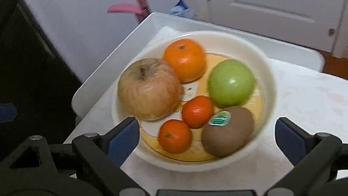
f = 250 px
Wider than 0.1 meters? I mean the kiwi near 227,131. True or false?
False

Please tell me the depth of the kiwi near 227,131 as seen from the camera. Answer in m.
The depth is 0.24 meters.

